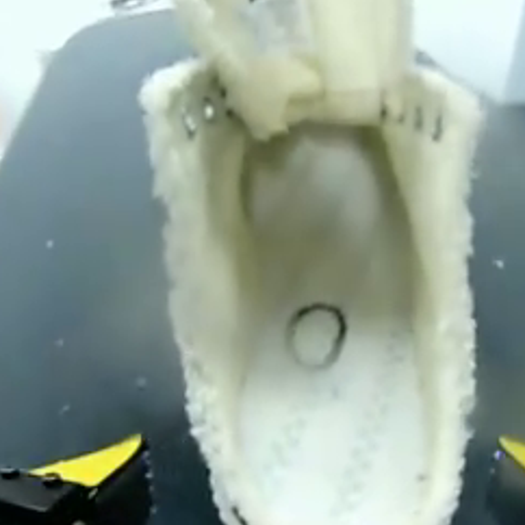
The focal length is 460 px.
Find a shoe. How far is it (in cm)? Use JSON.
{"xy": [311, 155], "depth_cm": 25.2}
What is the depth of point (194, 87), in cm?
12.7
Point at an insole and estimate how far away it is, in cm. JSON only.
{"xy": [330, 426], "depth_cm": 14.4}
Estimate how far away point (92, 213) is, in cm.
23.0
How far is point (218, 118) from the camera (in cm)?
14.9
